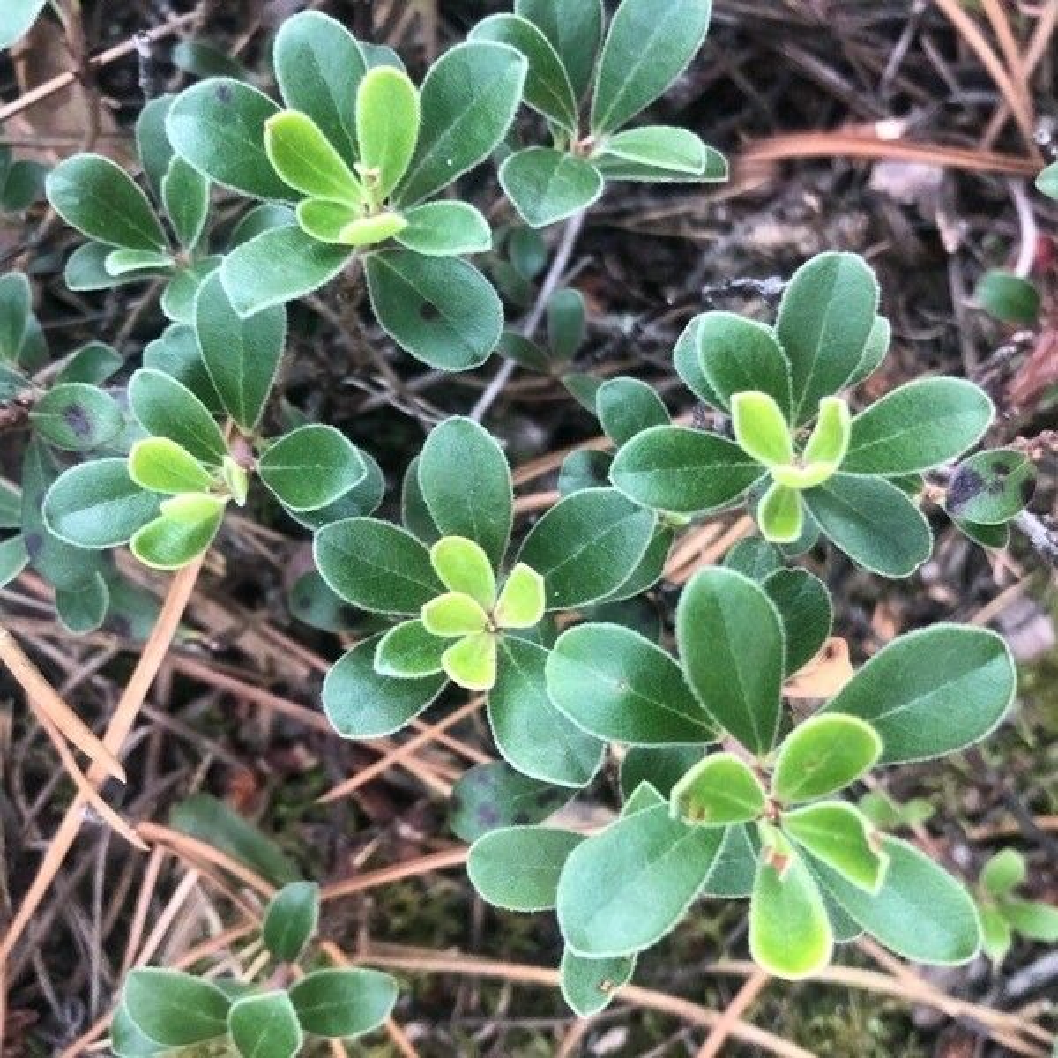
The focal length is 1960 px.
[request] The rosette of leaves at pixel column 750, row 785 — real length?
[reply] approximately 2.2 inches
